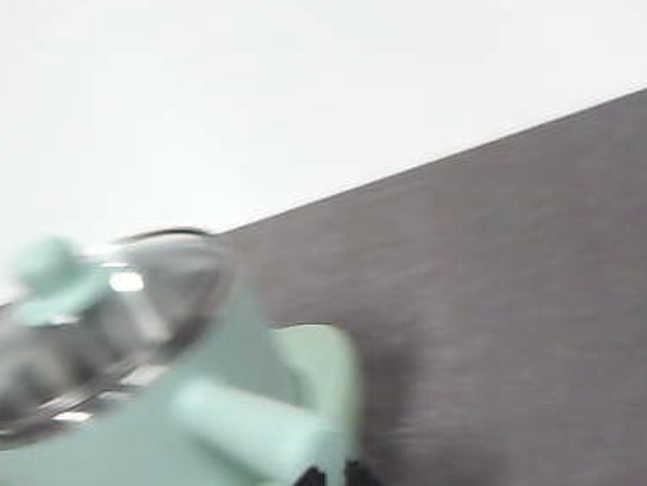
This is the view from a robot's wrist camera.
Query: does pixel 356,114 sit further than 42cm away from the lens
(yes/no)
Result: yes
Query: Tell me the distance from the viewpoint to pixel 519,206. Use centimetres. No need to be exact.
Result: 62cm
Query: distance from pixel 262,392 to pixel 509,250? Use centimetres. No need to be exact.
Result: 27cm
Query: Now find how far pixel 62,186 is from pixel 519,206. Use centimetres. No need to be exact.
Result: 48cm
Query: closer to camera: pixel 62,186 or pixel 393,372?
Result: pixel 393,372
